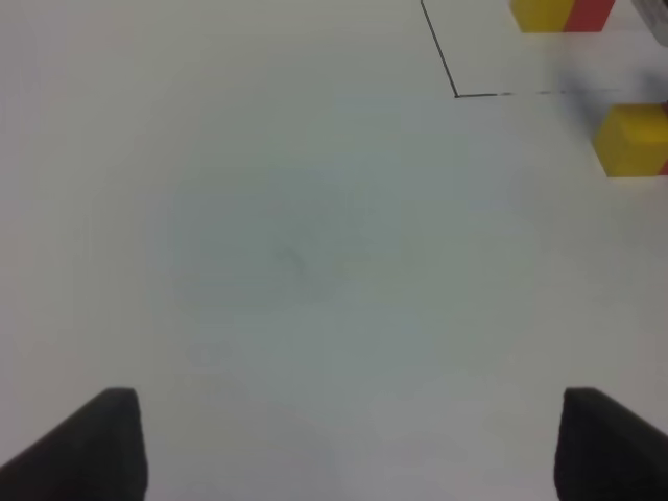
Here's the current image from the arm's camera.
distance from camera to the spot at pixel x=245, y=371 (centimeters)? 38.9
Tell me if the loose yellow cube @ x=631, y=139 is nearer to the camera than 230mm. No
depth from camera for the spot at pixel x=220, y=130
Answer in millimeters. 505
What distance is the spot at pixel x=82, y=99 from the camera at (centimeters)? 52.1
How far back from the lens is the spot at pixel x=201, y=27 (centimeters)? 57.8
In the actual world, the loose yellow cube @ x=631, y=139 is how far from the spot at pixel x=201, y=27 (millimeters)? 373
